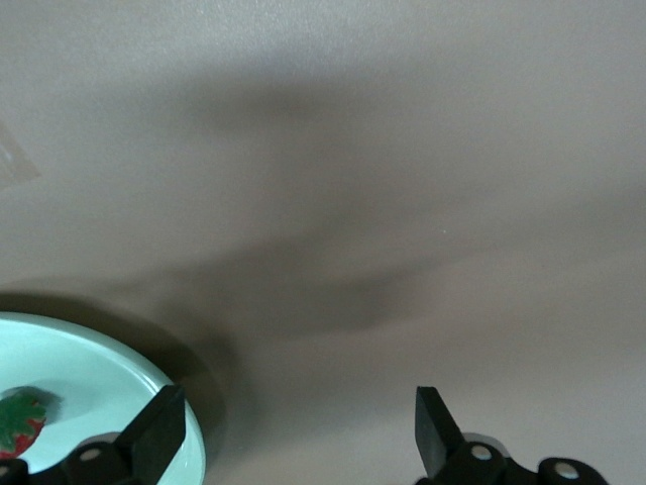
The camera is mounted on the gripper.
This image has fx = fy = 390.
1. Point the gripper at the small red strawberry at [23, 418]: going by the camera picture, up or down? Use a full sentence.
To face the small red strawberry at [23, 418] head-on, the arm should shift in its camera frame down.
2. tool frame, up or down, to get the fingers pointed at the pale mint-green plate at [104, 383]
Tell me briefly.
Move the gripper down.
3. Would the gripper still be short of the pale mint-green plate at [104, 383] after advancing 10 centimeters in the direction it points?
No.
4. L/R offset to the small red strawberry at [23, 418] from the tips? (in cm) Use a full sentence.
The horizontal offset in the image from the tool tip to the small red strawberry at [23, 418] is 15 centimeters left.
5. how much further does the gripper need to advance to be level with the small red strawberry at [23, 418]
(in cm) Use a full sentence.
The fingertips would draw level with the small red strawberry at [23, 418] after a forward move of 4 centimeters.
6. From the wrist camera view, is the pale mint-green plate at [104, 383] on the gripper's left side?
Yes.
